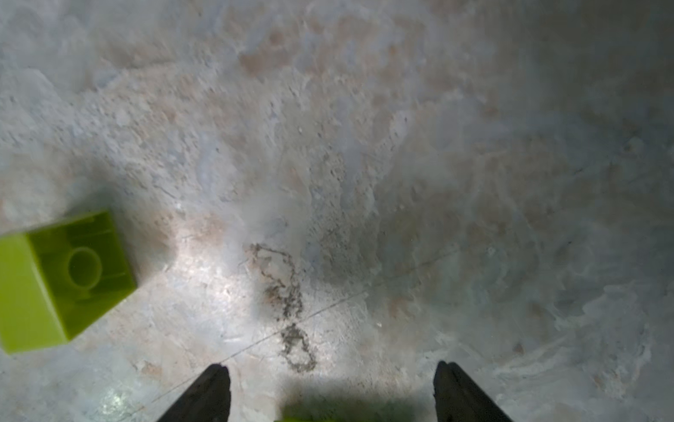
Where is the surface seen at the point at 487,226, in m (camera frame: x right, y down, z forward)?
(0.059, 0.006, 0.116)

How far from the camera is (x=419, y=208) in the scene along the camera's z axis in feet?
0.368

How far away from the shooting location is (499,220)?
0.116m

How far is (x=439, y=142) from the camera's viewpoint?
0.107m

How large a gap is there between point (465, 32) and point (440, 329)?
0.347 feet

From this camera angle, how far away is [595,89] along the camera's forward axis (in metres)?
0.108

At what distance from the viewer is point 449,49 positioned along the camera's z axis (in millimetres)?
101

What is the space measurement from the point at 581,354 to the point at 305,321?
123 millimetres

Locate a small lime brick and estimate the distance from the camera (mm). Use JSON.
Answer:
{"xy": [48, 276], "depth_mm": 84}

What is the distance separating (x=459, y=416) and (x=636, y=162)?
112 millimetres

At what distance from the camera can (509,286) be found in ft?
0.401

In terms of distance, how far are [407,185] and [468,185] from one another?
0.023 metres

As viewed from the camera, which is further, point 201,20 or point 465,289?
point 465,289

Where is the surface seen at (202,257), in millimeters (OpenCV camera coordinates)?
(-52, 17, 110)

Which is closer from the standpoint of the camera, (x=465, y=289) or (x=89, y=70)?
(x=89, y=70)

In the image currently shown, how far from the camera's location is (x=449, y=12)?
0.099 m

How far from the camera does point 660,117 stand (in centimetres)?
11.2
